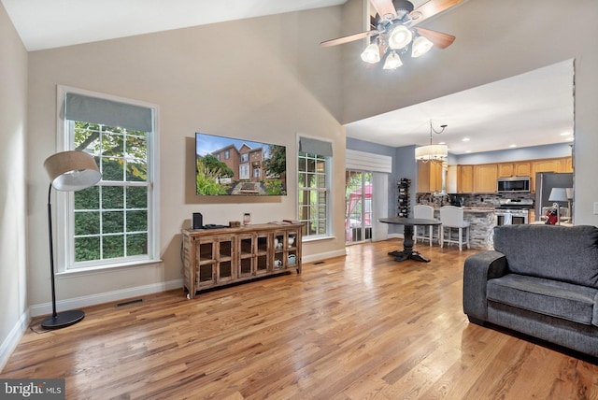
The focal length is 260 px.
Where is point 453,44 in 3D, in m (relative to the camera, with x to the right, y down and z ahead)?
(2.16, -2.18, 3.66)

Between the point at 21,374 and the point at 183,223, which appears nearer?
the point at 21,374

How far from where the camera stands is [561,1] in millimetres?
2861

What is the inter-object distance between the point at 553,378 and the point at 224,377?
7.13ft

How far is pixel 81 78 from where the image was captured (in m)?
2.76

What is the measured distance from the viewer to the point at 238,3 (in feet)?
10.7

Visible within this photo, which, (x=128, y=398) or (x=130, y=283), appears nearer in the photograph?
(x=128, y=398)

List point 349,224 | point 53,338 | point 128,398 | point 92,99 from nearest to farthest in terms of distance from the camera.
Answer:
point 128,398 → point 53,338 → point 92,99 → point 349,224

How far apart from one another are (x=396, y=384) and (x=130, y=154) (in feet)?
11.4

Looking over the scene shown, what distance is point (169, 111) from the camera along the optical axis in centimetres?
328

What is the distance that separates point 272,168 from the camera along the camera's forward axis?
162 inches

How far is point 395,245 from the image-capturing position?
641 cm

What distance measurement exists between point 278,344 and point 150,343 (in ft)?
3.42

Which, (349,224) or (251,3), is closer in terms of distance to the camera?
(251,3)

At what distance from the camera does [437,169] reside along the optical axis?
760cm

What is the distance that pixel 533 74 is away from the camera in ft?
10.2

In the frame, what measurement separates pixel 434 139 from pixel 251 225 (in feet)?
17.3

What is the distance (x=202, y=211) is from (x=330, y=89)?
3.34 meters

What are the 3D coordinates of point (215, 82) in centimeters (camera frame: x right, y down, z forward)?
(-116, -163, 364)

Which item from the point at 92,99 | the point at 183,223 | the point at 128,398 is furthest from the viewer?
the point at 183,223

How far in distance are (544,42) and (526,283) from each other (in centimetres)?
272

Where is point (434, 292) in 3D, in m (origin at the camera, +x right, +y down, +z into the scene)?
(1.70, 1.16, 3.28)

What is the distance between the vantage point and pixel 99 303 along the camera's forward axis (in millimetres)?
2854
